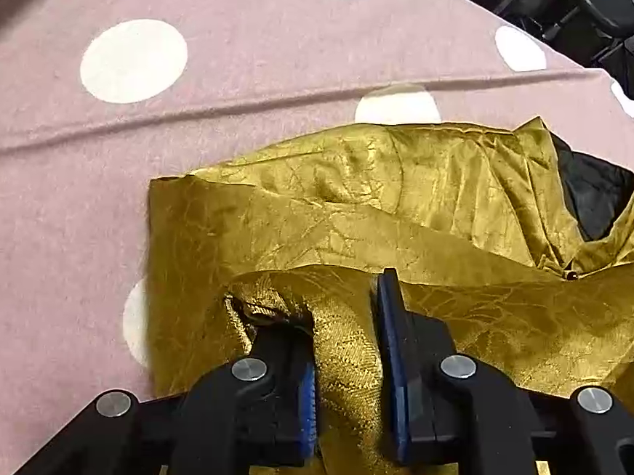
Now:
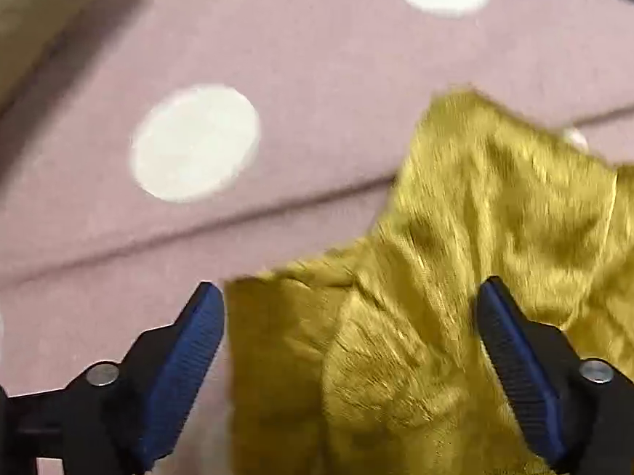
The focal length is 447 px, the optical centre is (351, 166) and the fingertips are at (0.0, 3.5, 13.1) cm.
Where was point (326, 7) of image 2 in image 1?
out of view
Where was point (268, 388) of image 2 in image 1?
[181, 265]
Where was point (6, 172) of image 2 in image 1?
out of view
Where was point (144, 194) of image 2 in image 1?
[89, 95]
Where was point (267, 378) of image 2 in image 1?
[183, 256]
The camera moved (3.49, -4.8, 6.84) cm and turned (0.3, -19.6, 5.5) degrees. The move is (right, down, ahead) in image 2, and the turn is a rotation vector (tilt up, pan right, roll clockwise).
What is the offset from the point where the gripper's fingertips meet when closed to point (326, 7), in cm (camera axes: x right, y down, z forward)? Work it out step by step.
Same point in image 1: out of view, so can't triangulate
Depth by eye: about 27.9 cm
Right of the camera: about -1.7 cm
Down from the camera: about -10.4 cm
Offset = (right, down, depth) - fingertips = (-1.7, -10.4, 27.9) - (0.0, 3.5, 13.1) = (-1.7, -13.9, 14.8) cm
Between the fingers? no
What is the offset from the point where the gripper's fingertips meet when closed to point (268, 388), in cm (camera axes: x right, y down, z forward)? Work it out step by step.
Same point in image 1: (181, 265)
Lens distortion: too large to triangulate
Depth by eye: about 16.3 cm
Right of the camera: about -3.4 cm
Down from the camera: about 9.0 cm
Offset = (right, down, depth) - fingertips = (-3.4, 9.0, 16.3) - (0.0, 3.5, 13.1) = (-3.4, 5.5, 3.2) cm
Between the fingers? no
